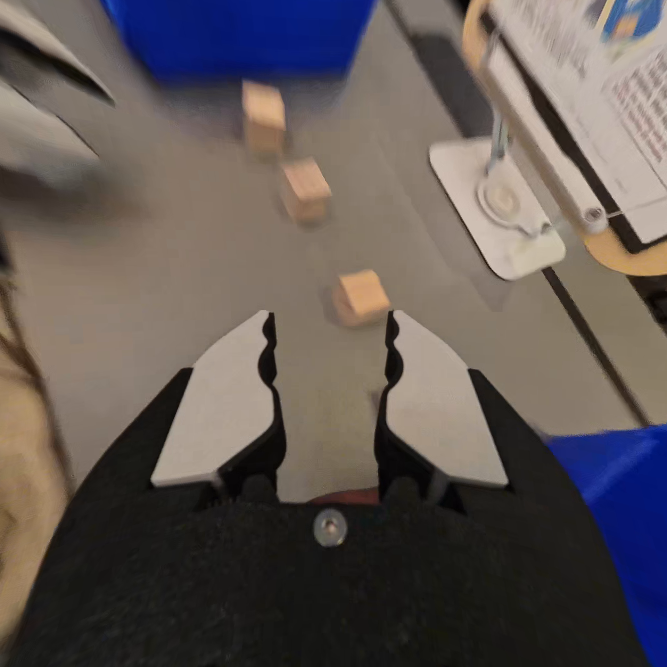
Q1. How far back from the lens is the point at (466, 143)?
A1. 0.443 m

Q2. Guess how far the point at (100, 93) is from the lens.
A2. 0.227 m

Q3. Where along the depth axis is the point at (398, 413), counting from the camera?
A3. 0.075 m

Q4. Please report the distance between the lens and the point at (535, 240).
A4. 0.424 m

